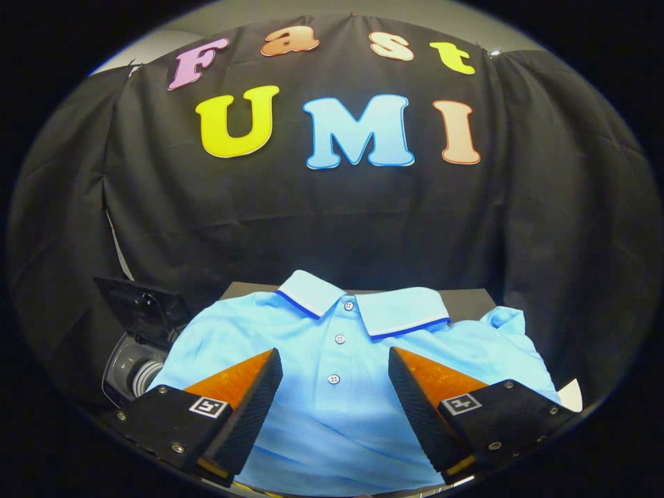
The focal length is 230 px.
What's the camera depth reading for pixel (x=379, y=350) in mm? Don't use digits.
one hundred sixty-seven millimetres

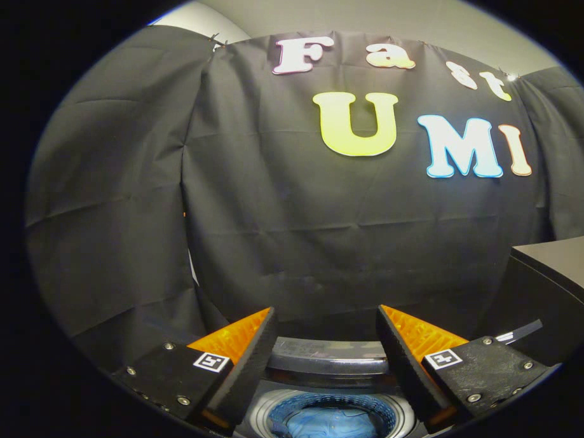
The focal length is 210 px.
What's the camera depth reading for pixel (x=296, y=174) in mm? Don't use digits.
six hundred ninety-seven millimetres

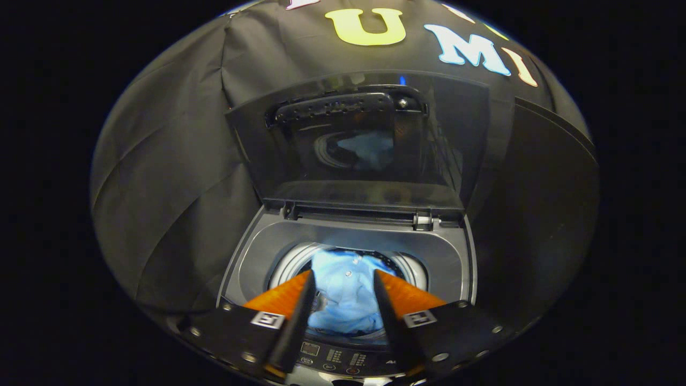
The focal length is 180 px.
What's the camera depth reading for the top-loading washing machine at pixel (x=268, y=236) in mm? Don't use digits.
three hundred two millimetres

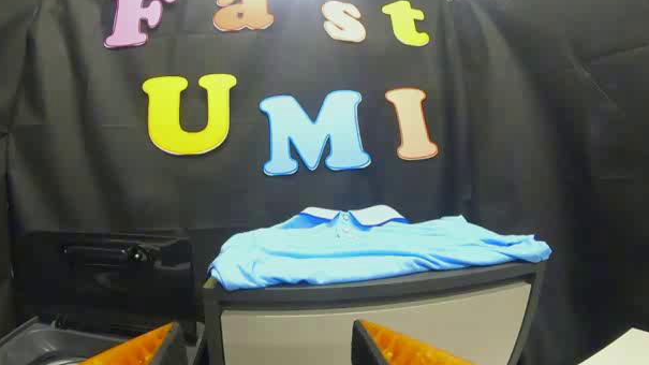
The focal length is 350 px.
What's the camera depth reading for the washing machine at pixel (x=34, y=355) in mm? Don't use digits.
four hundred eleven millimetres

